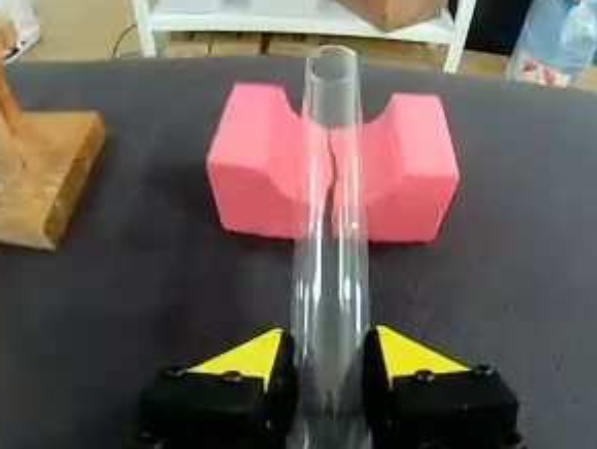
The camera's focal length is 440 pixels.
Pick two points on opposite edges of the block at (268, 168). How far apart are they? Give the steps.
Physical span: about 5.4 cm
Endpoints: (255, 236), (284, 93)
Span in the image = sqrt((284 - 255)^2 + (236 - 93)^2) = 146 px
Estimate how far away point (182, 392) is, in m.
0.072
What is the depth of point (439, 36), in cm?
146.5
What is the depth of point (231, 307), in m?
0.143
